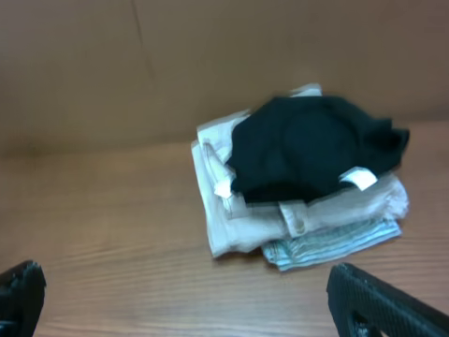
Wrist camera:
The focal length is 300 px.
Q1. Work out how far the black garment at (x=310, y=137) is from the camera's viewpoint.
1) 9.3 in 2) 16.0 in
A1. 2

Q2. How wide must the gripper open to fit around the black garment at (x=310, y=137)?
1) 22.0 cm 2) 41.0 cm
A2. 1

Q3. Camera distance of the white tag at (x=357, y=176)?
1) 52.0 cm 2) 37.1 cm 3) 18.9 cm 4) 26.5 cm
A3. 2

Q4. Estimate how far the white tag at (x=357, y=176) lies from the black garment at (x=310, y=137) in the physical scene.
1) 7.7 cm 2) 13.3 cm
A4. 1

